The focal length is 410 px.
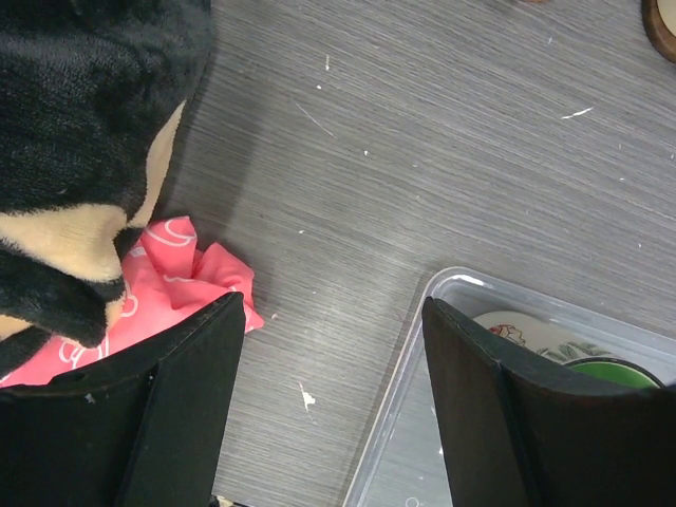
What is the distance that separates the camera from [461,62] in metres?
0.293

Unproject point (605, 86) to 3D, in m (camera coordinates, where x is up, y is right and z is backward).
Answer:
(0.124, 0.197, -0.302)

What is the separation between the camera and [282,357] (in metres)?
0.310

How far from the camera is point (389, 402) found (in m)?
0.319

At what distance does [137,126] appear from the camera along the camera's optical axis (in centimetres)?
18.8

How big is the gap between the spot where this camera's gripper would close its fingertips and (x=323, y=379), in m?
0.182

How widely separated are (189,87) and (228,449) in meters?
0.257

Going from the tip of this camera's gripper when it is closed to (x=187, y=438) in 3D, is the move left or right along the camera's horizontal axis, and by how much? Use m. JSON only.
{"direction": "left", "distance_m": 0.032}

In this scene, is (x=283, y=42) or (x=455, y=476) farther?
(x=283, y=42)

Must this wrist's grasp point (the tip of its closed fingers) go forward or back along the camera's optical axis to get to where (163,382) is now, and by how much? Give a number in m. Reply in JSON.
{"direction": "back", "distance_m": 0.069}

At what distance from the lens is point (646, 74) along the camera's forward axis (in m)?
0.303

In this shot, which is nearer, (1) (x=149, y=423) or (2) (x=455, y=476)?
(1) (x=149, y=423)

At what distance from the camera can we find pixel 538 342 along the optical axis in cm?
24.0

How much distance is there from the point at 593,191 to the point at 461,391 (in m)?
0.276

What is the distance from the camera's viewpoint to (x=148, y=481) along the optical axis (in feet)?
0.252

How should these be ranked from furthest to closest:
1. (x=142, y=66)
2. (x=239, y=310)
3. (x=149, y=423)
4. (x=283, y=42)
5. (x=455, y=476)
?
(x=283, y=42) > (x=142, y=66) > (x=239, y=310) > (x=455, y=476) > (x=149, y=423)

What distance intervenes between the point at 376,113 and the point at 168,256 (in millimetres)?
172

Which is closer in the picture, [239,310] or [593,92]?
[239,310]

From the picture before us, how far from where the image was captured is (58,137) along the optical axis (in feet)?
0.483

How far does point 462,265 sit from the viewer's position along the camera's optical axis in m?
0.310

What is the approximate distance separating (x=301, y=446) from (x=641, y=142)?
347mm

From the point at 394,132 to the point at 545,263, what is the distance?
152mm

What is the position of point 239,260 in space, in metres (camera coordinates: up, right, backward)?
(-0.004, -0.068, -0.282)

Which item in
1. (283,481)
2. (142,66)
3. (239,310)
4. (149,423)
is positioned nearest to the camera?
(149,423)

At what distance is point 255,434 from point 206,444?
0.746 ft

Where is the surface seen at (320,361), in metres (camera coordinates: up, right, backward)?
(-0.080, -0.014, -0.312)

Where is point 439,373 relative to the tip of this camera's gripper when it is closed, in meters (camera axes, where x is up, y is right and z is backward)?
(-0.019, 0.033, 0.025)
